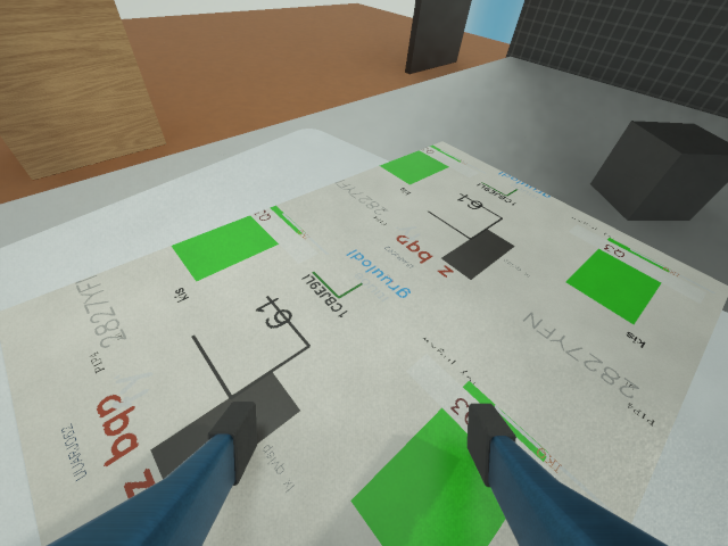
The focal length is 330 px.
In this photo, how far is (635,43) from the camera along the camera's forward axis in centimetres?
42.4

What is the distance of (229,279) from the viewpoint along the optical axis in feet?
0.529

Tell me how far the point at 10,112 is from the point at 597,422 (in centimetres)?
190.0

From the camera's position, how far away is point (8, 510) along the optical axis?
3.77 inches

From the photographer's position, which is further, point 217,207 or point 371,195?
point 371,195

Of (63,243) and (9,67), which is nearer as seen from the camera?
(63,243)

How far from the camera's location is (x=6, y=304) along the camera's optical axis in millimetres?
142

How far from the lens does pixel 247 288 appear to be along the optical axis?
0.158 metres

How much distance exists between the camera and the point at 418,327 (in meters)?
0.151

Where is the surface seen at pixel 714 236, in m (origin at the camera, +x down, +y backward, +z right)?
(-0.025, -0.222, 0.235)

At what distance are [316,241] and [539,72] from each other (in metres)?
0.476

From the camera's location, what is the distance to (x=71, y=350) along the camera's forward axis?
0.426 feet

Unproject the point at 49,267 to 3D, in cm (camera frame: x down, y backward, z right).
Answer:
(-0.2, -15.8, -14.9)

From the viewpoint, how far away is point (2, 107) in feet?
3.973

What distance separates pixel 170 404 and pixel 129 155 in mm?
1898

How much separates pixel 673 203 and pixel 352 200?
0.696ft

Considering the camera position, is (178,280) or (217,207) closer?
(178,280)
